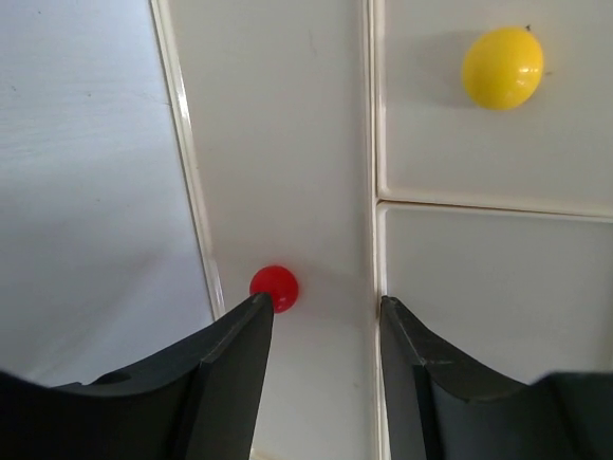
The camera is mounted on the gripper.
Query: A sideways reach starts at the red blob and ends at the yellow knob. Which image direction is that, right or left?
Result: right
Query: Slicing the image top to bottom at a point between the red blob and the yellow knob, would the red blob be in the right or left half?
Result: left
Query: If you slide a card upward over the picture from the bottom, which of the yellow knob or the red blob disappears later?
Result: the yellow knob
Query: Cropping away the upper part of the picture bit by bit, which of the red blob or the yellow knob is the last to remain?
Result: the red blob
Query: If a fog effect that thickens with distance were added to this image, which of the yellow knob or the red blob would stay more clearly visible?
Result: the yellow knob
